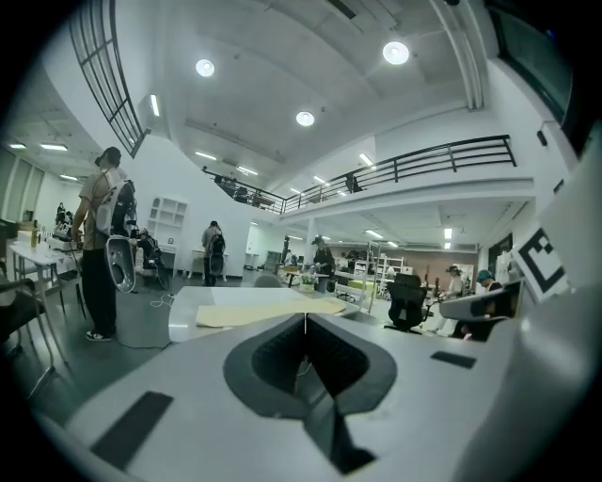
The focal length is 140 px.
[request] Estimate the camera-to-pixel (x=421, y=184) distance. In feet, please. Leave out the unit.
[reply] 6.9
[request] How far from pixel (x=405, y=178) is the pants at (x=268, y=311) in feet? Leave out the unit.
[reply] 11.7
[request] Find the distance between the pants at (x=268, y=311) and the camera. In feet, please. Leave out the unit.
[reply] 2.4
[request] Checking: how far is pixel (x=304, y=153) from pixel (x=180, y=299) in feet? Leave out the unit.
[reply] 22.8
